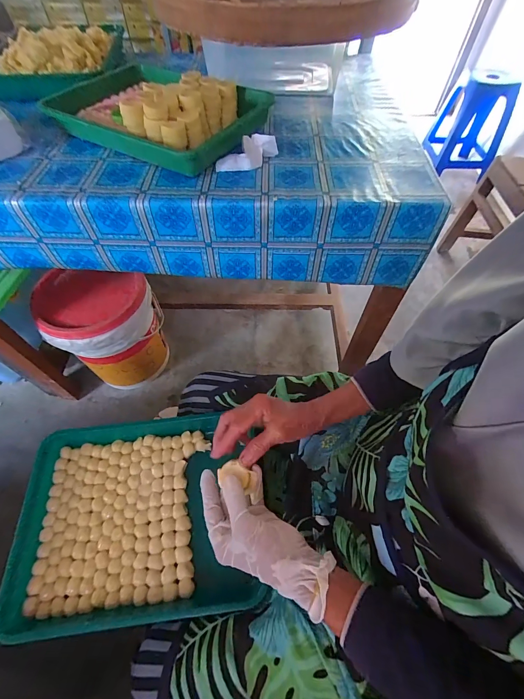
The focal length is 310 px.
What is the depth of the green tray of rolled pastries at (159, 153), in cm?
56.9
